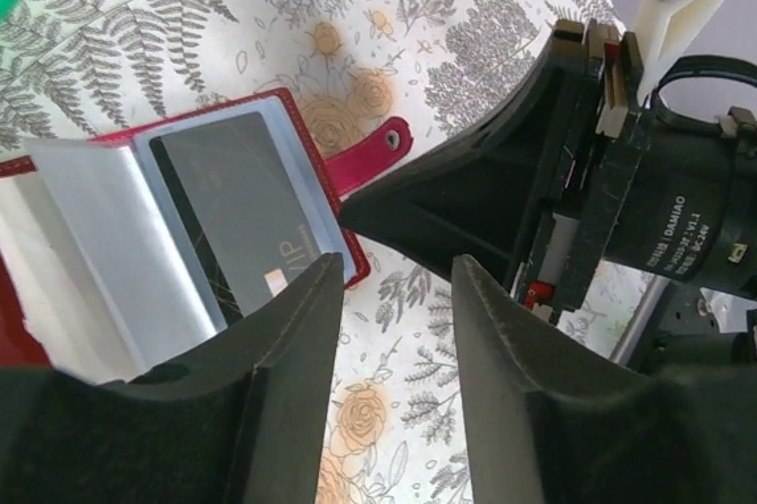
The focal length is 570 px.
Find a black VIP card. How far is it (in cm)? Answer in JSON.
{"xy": [222, 169], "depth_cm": 24.5}
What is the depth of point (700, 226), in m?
0.18
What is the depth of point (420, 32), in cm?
36.4
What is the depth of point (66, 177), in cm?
21.5
